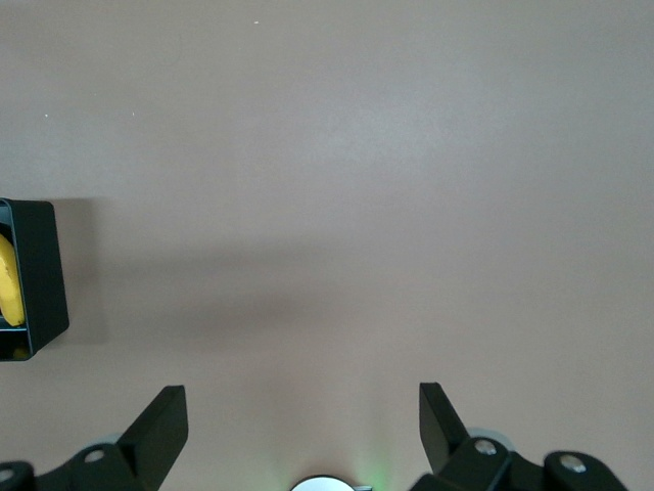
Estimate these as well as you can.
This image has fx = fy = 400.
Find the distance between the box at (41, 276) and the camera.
~23.5 inches.
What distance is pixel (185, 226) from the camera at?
~25.6 inches.
